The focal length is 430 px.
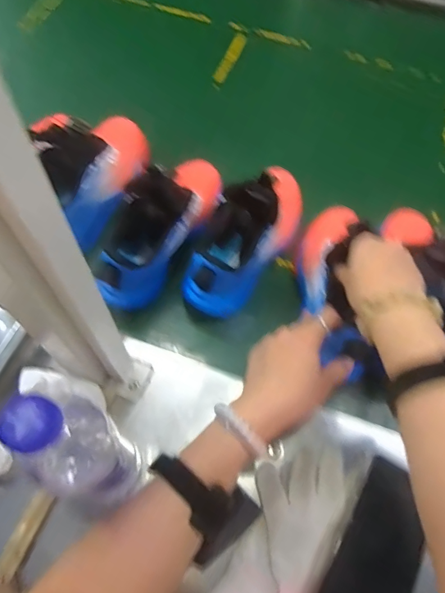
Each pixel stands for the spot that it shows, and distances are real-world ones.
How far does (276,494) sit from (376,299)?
206 mm

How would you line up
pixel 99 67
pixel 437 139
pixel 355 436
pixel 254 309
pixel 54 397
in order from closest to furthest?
1. pixel 54 397
2. pixel 355 436
3. pixel 254 309
4. pixel 437 139
5. pixel 99 67

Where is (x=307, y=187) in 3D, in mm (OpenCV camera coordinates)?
(144, -186, 734)

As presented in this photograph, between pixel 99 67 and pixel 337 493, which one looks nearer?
pixel 337 493

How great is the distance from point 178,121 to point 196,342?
64.9cm

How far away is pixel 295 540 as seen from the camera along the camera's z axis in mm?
392

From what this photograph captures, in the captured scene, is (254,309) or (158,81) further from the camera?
(158,81)

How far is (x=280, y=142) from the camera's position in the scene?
0.709 m

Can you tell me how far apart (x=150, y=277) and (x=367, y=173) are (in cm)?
43.0

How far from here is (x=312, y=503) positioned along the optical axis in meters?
0.408

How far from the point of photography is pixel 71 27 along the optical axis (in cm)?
80.1

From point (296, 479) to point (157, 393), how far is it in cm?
16.3

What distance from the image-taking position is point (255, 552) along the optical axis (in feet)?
1.269

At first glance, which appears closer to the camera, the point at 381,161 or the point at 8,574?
the point at 8,574

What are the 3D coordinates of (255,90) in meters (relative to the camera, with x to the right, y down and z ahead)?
(0.054, -0.333, 0.692)

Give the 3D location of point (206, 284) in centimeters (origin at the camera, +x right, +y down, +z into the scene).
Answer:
(-1.8, -1.3, 47.6)

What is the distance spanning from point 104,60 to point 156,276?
599 millimetres

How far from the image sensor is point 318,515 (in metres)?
0.402

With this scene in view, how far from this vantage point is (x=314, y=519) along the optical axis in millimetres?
401

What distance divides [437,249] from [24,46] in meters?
0.760

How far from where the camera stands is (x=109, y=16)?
820 millimetres

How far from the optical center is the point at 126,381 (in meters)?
0.454

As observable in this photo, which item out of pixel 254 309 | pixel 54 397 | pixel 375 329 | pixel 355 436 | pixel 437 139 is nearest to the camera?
pixel 375 329
